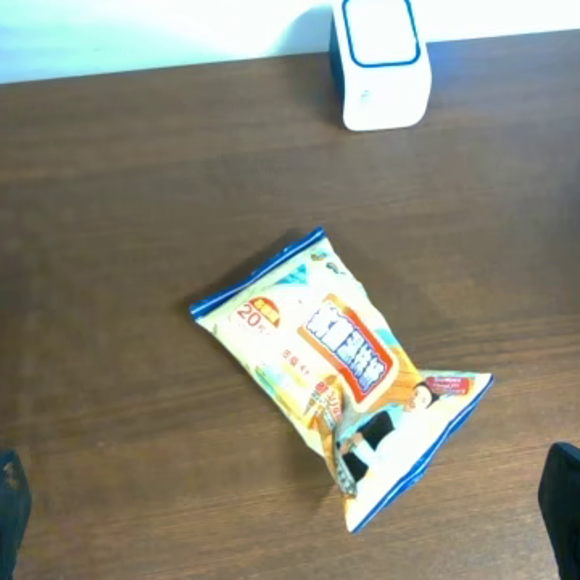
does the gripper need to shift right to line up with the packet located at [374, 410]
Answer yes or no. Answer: Yes.
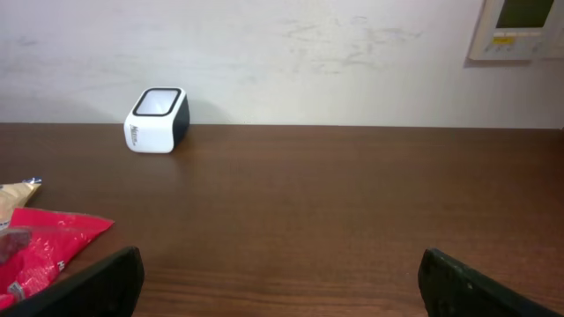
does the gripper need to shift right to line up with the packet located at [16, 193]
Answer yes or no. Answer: No.
